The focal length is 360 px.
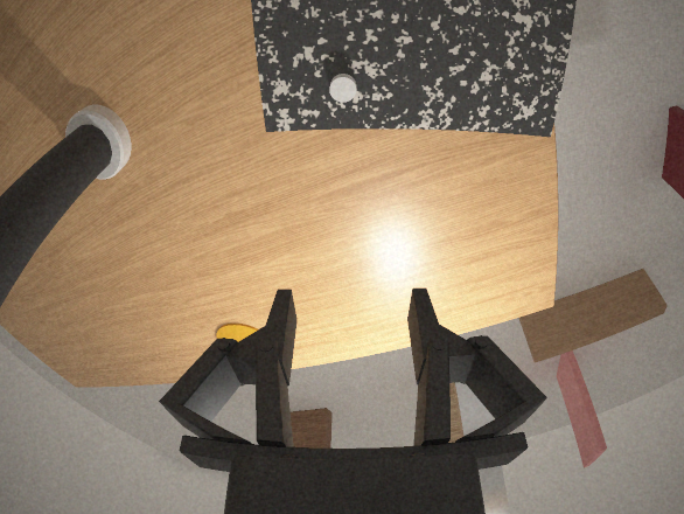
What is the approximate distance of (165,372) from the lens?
0.72 meters

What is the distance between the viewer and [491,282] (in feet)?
1.60

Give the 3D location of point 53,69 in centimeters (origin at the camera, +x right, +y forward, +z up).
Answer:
(-33.6, 27.7, 20.8)

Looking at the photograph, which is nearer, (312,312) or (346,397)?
(312,312)

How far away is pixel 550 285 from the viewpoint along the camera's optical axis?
49.3 cm

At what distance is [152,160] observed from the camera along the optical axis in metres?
0.36

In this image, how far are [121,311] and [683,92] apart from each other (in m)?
2.03

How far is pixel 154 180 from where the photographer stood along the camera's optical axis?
0.38m

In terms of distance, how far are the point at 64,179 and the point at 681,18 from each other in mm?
1819

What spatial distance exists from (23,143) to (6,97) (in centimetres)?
7.1

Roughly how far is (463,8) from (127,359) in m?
0.87

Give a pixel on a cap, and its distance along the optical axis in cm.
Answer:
[342,88], 29.8 cm

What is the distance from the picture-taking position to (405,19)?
263 millimetres

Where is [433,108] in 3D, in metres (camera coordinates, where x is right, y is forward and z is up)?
(0.089, 0.320, 0.145)

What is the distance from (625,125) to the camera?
1.05 meters

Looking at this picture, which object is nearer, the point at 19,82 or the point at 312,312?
the point at 19,82

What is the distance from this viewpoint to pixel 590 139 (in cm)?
111.9
